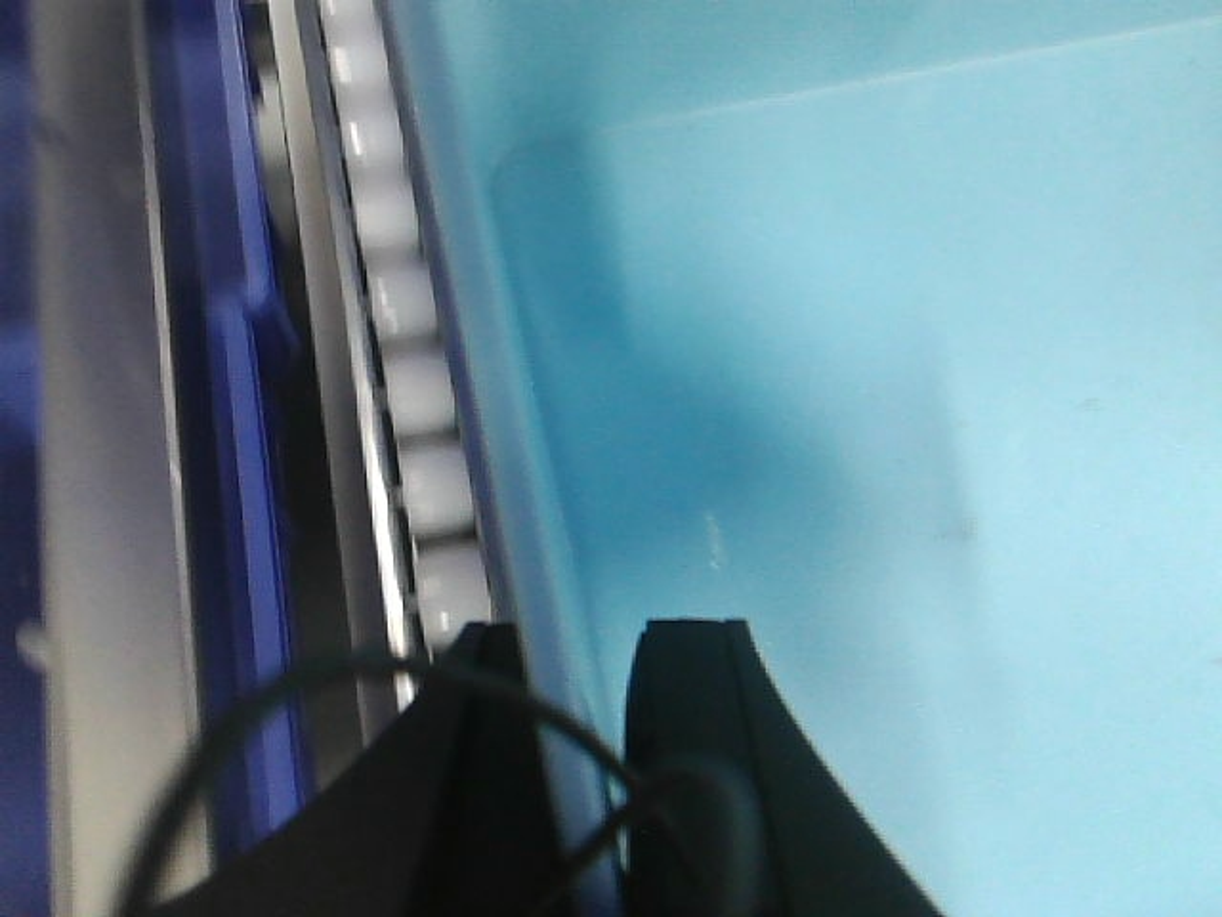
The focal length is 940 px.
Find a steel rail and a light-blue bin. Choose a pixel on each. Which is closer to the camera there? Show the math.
Steel rail: pixel (105, 480), depth ≈ 24.1 cm
Light-blue bin: pixel (860, 383), depth ≈ 21.0 cm
Comparison: 21.0 < 24.1
Answer: light-blue bin
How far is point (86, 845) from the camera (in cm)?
19.6
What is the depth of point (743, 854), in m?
0.071
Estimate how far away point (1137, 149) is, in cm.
20.7
